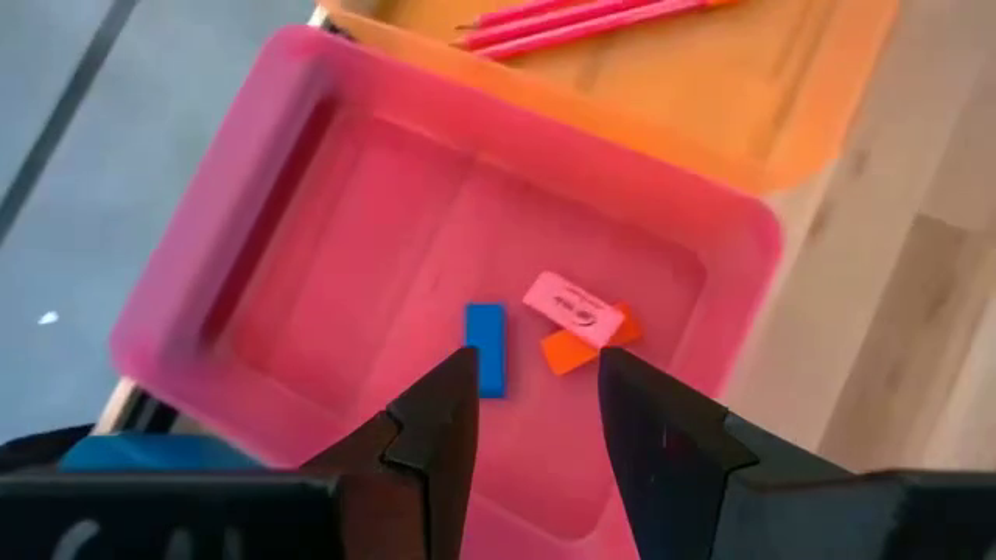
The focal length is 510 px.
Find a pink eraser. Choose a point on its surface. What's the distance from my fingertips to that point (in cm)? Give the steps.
Where the fingertips would meet: at (548, 373), depth ~ 11.0 cm
Pink eraser: at (576, 310), depth ~ 25.4 cm
Ahead = object depth - fingertip depth = 25.4 - 11.0 = 14.4 cm
Right of the fingertips ~ 2.8 cm
Down from the fingertips ~ -0.6 cm
Straight-line distance = sqrt(ahead**2 + right**2 + down**2) = sqrt(14.4**2 + 2.8**2 + (-0.6)**2) = 14.7 cm
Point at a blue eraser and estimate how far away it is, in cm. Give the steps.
Pixel: (486, 313)
Edges: (485, 304), (485, 397)
Size in the image = 397 - 304 = 93 px
Physical size ~ 4.8 cm
Depth = focal length * physical size / size in the image = 510 * 4.8 / 93 = 26.3 cm
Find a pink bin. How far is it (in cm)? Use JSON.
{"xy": [389, 199], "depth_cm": 29.2}
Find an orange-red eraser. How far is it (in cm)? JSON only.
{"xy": [568, 352], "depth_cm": 25.6}
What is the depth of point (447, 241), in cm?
28.4
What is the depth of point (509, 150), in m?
0.273
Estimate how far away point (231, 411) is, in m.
0.237
